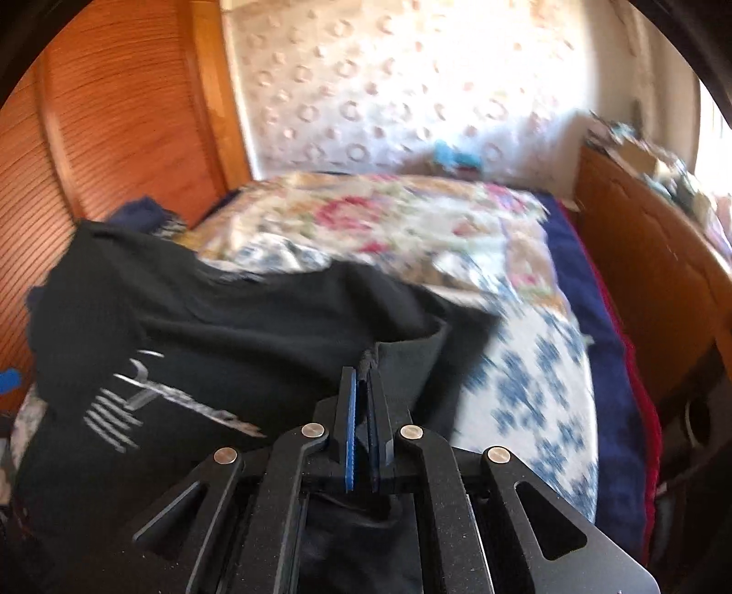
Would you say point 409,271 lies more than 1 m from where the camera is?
no
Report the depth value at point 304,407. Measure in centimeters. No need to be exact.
18 cm
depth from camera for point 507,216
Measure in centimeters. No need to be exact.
89 cm
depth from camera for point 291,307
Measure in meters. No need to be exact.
0.25 m
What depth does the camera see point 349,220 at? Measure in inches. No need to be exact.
37 in
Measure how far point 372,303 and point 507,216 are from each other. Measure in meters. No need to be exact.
0.90 m
